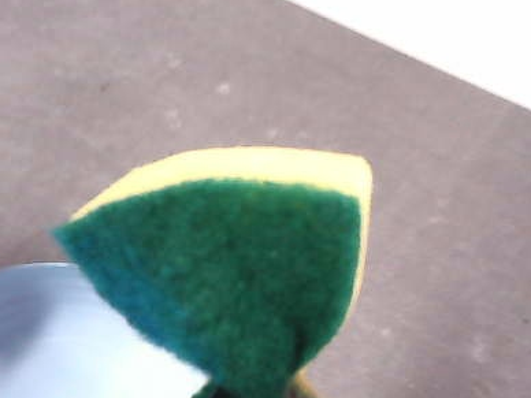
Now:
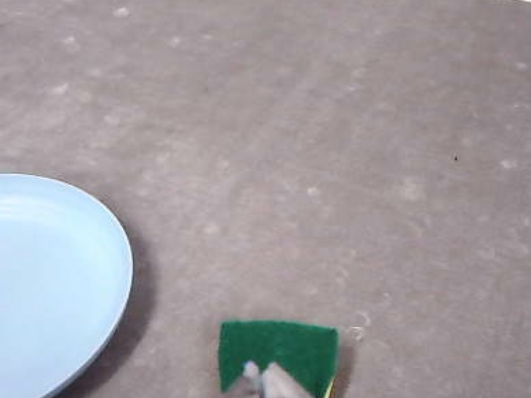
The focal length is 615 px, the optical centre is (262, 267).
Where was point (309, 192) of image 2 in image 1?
[383, 334]
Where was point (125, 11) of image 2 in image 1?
[227, 88]
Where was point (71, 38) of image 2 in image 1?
[174, 113]
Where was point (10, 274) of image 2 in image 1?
[99, 380]
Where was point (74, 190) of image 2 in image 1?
hidden
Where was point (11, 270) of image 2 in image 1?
[101, 375]
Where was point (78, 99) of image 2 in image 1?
hidden
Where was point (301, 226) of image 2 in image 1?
[372, 372]
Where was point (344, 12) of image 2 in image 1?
[436, 128]
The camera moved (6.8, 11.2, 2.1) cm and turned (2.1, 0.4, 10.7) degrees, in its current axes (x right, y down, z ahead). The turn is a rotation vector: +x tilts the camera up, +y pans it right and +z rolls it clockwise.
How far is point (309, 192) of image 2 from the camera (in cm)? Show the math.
Match in image 1: (383, 334)
Lens distortion: small
With the camera's turn undone = (383, 334) rotated by (-2.1, -0.4, -10.7) degrees = (392, 333)
Shift in y = 333 - 192 = 141 px
Pixels from centre = 333 - 267 = 66 px
Depth = (focal length · move down - pixels from centre · move ahead) / shift = (615 · 11.2 - 66 · 2.1) / 141 = (6888 - 138.6) / 141 = 6749.4 / 141 = 47.9 cm
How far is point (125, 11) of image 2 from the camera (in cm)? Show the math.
Match in image 1: (227, 88)
Lens distortion: small
With the camera's turn undone = (227, 88) rotated by (-2.1, -0.4, -10.7) degrees = (193, 122)
Shift in y = 122 - 11 = 111 px
Pixels from centre = 122 - 267 = -145 px
Depth = (focal length · move down - pixels from centre · move ahead) / shift = (615 · 11.2 - (-145) · 2.1) / 111 = (6888 - (-304.5)) / 111 = 7192.5 / 111 = 64.8 cm
